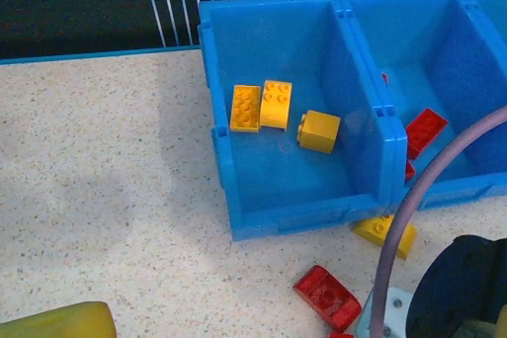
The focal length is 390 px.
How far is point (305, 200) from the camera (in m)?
0.423
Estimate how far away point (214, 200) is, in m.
0.415
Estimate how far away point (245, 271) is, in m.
0.381
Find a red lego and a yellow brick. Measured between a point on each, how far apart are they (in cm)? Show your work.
Red lego: at (318, 288), depth ~ 36.3 cm
Yellow brick: at (318, 128), depth ~ 43.3 cm
Difference across the image ~ 16.0 cm
Depth difference = 43.3 - 36.3 = 7.0 cm
Total distance = sqrt(difference across the image**2 + depth difference**2) = sqrt(16.0**2 + 7.0**2) = 17.5 cm
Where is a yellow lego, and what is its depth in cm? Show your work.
Location: (276, 95)
Edge pixels: (272, 126), (278, 81)
Size in pixels = sqrt((278 - 272)**2 + (126 - 81)**2) = 45 px
True size ~ 5.5 cm
Depth = focal length * true size / size in pixels = 390 * 5.5 / 45 = 47.7 cm
